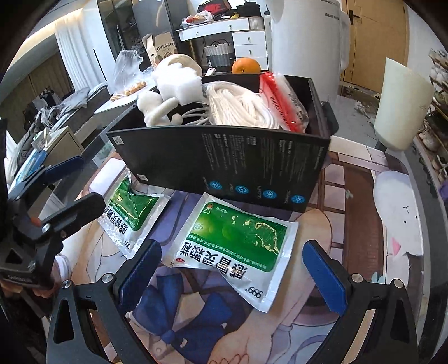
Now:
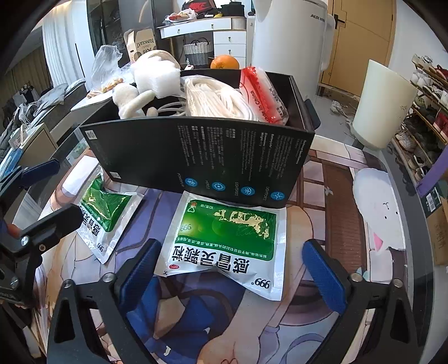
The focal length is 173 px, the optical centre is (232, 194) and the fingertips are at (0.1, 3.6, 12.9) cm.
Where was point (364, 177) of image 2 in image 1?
[385, 180]
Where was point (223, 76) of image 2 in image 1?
[243, 82]
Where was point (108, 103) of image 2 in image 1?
[133, 110]
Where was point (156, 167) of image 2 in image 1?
[181, 171]
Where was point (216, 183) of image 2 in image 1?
[239, 187]
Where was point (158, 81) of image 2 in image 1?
[181, 89]
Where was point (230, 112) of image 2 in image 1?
[252, 117]
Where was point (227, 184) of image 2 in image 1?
[250, 188]
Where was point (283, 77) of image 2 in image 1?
[302, 80]
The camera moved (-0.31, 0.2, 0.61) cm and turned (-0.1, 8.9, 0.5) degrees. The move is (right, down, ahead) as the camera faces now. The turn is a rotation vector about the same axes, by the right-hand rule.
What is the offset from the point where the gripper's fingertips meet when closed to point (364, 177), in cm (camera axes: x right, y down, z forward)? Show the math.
Match in image 1: (385, 180)
Lens distortion: too large to triangulate
Depth ≈ 15.6 cm
Right of the camera ≈ 15.5 cm
Down from the camera ≈ -2.0 cm
Offset = (right, down, depth) - fingertips = (15.5, -2.0, 15.6) - (0.1, 3.6, 12.9) = (15.4, -5.6, 2.7) cm
Would the fingertips close on that exact spot? no
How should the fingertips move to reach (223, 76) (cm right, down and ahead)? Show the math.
Match in image 1: (243, 82)
Lens distortion: too large to triangulate
Depth ≈ 15.1 cm
Right of the camera ≈ -1.0 cm
Down from the camera ≈ -12.5 cm
Offset = (right, down, depth) - fingertips = (-1.0, -12.5, 15.1) - (0.1, 3.6, 12.9) = (-1.1, -16.1, 2.2) cm
Would the fingertips close on that exact spot? no
